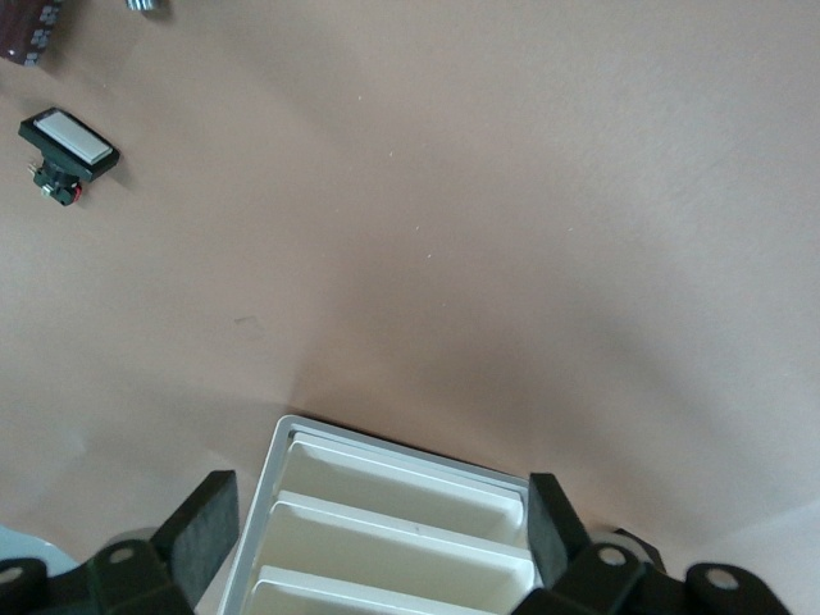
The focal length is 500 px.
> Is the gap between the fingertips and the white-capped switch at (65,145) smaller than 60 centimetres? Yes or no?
yes
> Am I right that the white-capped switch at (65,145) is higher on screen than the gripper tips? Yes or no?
yes
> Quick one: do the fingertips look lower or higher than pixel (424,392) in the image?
lower
